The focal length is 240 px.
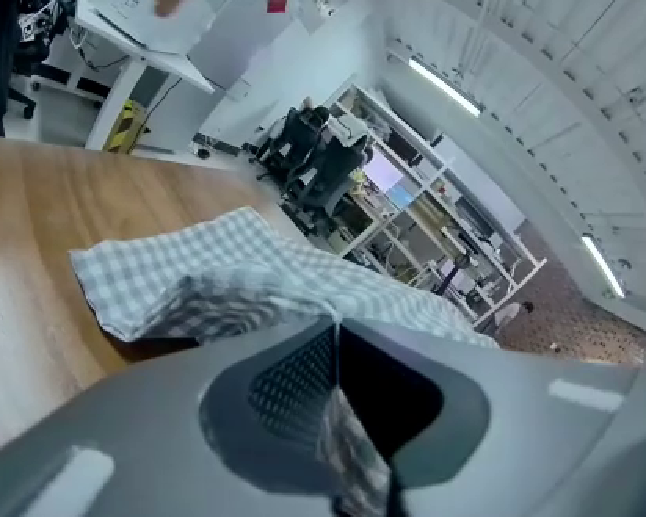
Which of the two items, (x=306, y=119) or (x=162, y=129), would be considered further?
(x=306, y=119)

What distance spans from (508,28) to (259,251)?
278.5cm

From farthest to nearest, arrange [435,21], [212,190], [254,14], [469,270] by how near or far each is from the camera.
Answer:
[469,270]
[435,21]
[254,14]
[212,190]

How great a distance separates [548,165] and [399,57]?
2.878 metres

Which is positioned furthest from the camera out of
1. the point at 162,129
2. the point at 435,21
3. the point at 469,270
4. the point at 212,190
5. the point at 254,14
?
the point at 469,270

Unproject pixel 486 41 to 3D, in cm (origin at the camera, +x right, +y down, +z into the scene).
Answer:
(175.8, -220.8, 151.9)

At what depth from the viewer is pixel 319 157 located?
1901 mm

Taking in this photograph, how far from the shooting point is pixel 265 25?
3.619 ft

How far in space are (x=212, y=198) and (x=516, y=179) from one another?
437.6cm

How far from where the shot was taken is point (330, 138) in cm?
183.1

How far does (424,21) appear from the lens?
191.2 cm

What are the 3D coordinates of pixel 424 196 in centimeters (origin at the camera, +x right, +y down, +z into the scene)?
(143.2, -84.0, 310.6)

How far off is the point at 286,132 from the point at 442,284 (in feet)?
7.813

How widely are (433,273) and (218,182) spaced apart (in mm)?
2824

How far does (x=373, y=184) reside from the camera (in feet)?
9.455

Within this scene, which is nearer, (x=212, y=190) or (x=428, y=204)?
(x=212, y=190)

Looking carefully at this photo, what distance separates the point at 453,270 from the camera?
2.289 meters

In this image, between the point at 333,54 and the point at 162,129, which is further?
the point at 333,54

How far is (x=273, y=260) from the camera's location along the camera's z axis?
32.8 cm

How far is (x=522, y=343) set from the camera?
13.173 feet

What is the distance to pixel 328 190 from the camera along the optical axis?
75.96 inches

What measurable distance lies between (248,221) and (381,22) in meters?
3.732

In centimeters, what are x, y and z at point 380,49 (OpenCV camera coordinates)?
(90.7, -329.8, 280.9)
